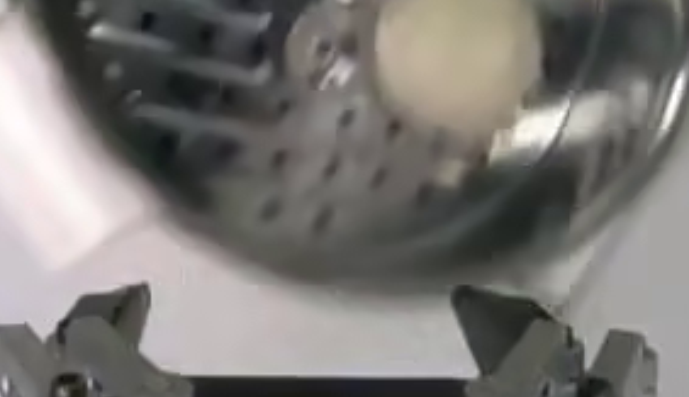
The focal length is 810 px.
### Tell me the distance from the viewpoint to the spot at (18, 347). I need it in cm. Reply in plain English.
Around 16.2 centimetres.

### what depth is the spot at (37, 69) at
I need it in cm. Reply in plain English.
I'd say 26.1 centimetres.

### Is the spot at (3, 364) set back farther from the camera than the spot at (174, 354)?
No.

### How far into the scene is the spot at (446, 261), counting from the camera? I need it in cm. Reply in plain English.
Depth: 33.6 centimetres.

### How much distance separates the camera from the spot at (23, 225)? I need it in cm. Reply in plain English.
That's 27.2 centimetres.

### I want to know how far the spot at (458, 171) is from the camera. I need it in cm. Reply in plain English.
Roughly 37.6 centimetres from the viewpoint.

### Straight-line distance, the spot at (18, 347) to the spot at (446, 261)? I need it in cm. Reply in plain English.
Looks like 20.4 centimetres.

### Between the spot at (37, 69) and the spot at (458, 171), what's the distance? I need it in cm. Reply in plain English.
That's roughly 19.5 centimetres.

